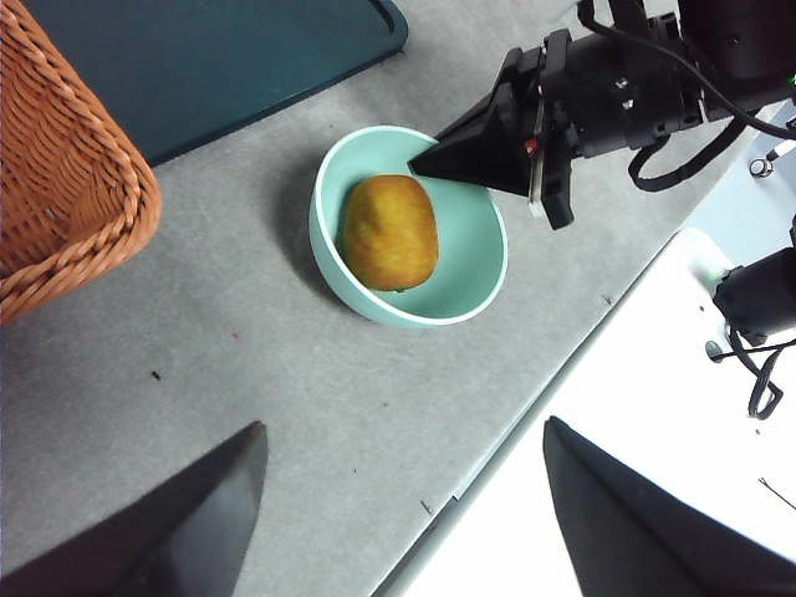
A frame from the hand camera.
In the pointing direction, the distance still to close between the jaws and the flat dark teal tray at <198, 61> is 27 centimeters.
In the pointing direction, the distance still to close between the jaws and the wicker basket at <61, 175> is 16 centimeters.
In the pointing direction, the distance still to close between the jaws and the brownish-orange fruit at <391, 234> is 20 centimeters.
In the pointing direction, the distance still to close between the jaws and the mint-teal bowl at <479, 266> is 22 centimeters.
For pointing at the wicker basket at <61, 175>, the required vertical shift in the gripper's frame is up.
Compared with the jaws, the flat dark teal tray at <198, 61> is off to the left.
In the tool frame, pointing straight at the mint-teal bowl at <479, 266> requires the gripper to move down.
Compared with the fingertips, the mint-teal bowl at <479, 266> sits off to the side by 4 centimeters to the right.
